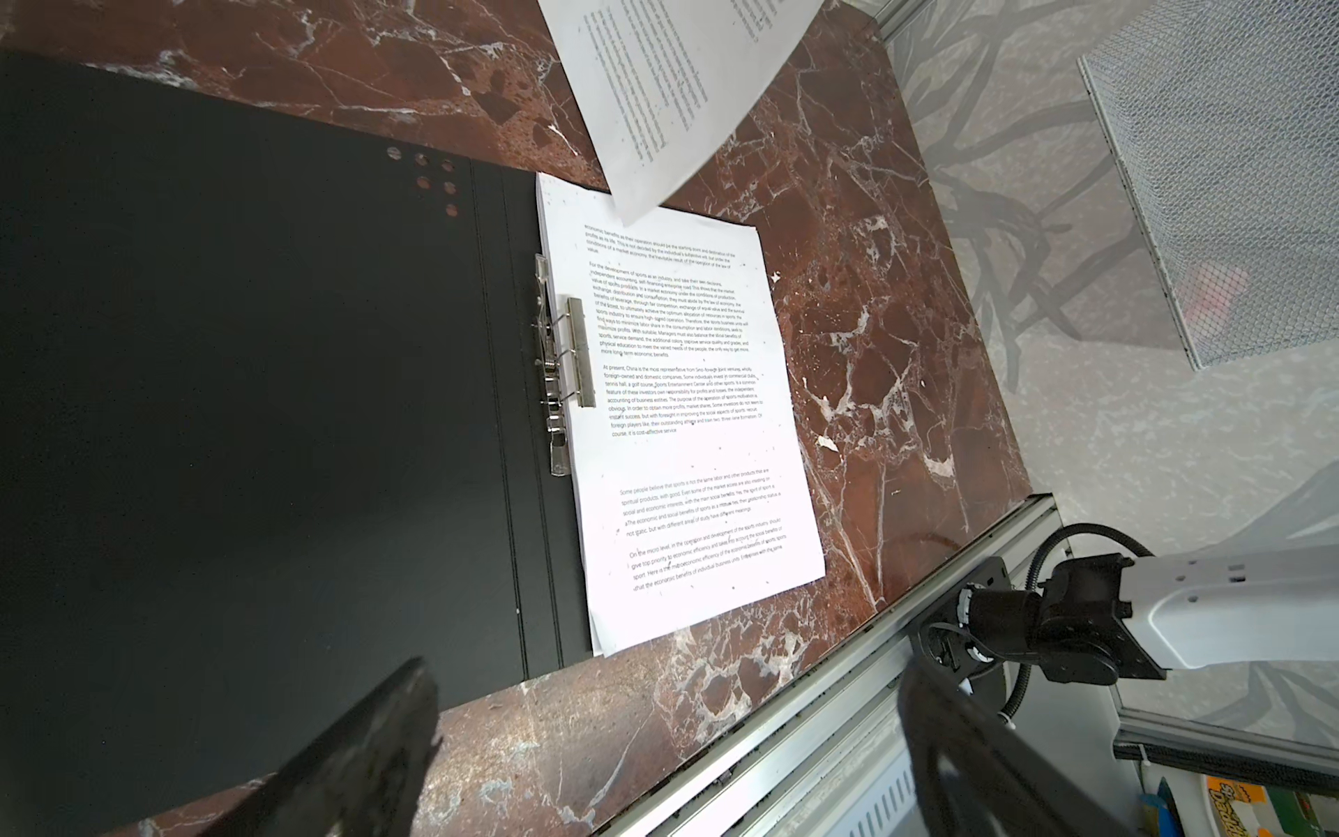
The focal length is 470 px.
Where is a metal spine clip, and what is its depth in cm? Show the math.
Location: (546, 323)
Edges: (537, 367), (589, 360)
Span in pixels = √((589 - 537)² + (367 - 360)²) = 52 px
Real span ≈ 3.5 cm
Depth = focal length × real span / span in pixels = 470 × 3.5 / 52 = 31.6 cm
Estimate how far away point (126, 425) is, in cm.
19.9
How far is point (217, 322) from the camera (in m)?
0.22
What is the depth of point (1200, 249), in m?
0.48
